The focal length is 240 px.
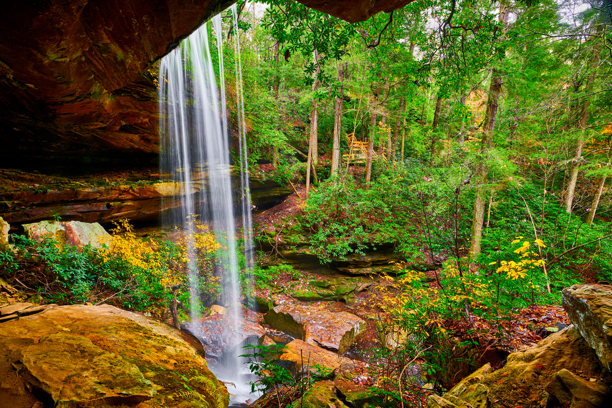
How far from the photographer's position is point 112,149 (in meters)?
7.19

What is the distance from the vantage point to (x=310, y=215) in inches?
409

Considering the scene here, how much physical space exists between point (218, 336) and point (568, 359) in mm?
7405

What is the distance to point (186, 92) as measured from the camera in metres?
7.77

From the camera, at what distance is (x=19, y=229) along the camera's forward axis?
5555 millimetres

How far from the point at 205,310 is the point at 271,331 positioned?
2.49m

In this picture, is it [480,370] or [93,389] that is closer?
[93,389]

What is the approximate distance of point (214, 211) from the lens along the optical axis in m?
9.72

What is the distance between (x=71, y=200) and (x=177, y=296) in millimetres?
4164

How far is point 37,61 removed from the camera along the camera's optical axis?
9.32ft

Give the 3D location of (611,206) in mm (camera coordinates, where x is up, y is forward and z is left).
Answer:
(-93, 8938, -11618)

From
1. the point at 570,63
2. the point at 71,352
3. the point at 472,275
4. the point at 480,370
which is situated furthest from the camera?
the point at 570,63

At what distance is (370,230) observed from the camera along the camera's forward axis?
1030 cm

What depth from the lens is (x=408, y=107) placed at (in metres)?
13.9

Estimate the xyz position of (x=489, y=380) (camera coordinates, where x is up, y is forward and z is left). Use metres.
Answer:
(-1.71, 2.28, -1.78)

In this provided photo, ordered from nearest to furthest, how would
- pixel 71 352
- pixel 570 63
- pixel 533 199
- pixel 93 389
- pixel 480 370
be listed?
pixel 93 389 → pixel 71 352 → pixel 480 370 → pixel 570 63 → pixel 533 199

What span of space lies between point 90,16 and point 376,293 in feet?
31.5

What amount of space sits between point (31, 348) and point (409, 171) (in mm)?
12035

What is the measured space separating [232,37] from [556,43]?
10.7m

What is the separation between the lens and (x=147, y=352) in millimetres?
2383

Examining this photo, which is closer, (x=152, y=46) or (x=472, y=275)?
(x=152, y=46)

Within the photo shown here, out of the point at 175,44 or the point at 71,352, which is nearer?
the point at 71,352

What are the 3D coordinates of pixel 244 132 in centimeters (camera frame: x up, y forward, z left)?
(316, 1039, 272)
